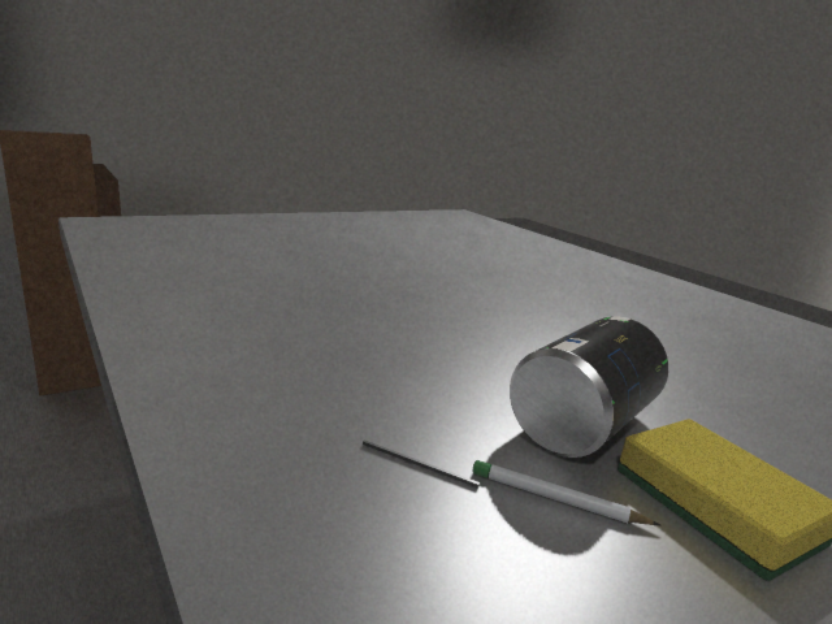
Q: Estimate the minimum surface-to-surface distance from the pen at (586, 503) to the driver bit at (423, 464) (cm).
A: 0.7 cm.
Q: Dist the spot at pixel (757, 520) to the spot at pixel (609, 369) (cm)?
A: 11.0 cm.
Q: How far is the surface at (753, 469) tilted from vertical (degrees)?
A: 90°.
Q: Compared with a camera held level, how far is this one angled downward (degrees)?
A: 20°.
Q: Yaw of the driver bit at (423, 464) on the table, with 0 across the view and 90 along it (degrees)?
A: 26°.
